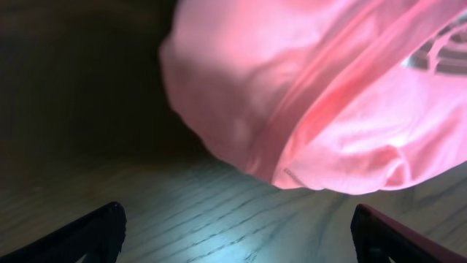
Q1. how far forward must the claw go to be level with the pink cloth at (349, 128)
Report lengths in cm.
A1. 6.6

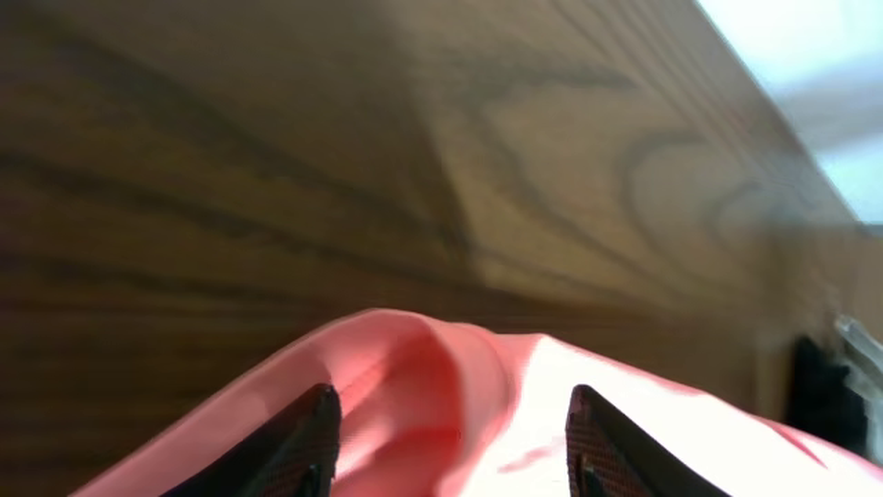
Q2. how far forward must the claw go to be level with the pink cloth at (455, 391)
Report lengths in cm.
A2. 0.8

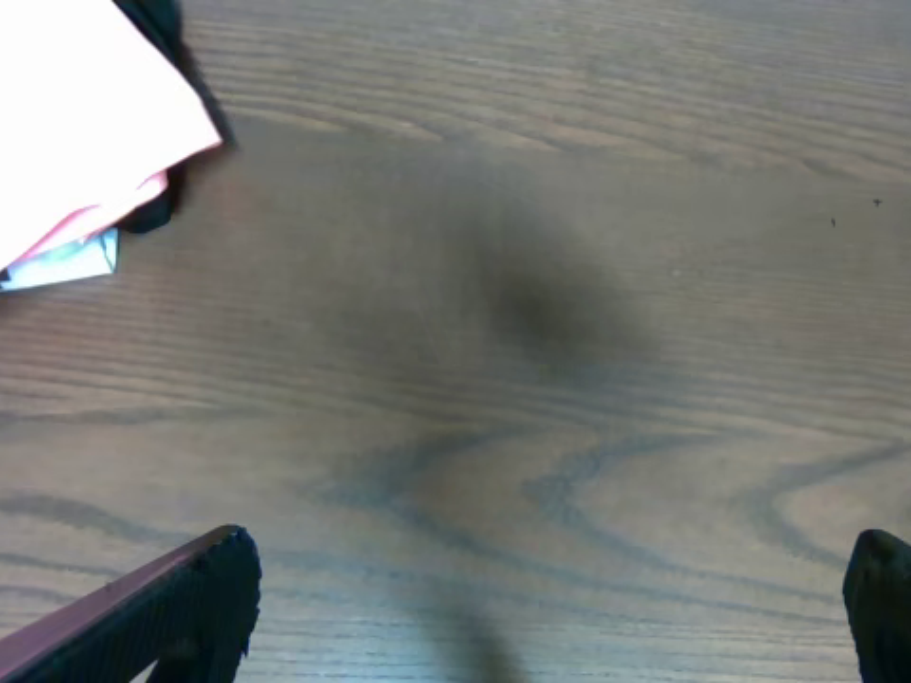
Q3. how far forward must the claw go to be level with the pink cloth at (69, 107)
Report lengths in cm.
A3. 26.4

